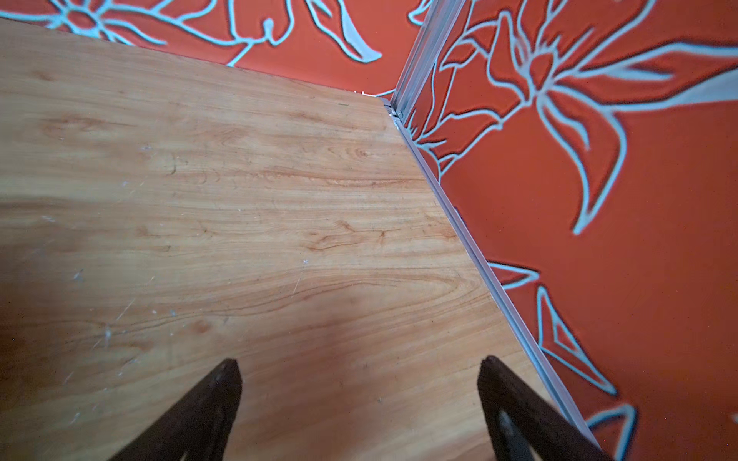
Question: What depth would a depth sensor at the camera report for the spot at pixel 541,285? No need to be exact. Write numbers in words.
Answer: Thirty centimetres

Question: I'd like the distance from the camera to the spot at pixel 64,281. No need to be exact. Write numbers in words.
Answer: Sixteen centimetres

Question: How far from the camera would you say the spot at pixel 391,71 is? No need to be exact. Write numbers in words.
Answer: Fifty centimetres

